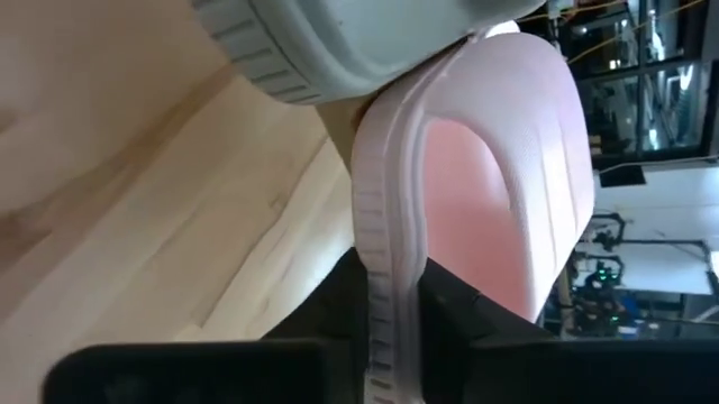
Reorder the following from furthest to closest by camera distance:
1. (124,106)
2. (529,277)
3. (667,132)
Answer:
1. (667,132)
2. (124,106)
3. (529,277)

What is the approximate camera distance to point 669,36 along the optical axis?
3.665 m

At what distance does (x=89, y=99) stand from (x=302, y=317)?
0.631 ft

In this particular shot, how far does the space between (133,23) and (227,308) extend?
18.6 centimetres

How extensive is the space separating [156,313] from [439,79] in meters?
0.203

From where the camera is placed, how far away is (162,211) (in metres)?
0.216

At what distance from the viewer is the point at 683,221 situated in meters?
3.571

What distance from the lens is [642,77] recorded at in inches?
152.49

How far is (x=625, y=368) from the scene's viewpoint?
0.036m

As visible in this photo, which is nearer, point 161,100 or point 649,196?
point 161,100

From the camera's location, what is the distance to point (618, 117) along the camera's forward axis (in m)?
4.081

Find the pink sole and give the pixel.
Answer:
[382,258]

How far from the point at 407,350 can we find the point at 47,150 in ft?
0.625

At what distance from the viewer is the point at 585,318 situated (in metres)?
3.396

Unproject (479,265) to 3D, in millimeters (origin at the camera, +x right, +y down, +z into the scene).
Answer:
(42, 22, 124)

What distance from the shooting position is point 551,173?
0.119 metres

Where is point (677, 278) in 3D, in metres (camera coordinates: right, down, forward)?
(2.987, 0.728, 3.357)

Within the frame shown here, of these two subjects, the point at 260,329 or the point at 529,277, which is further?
the point at 260,329
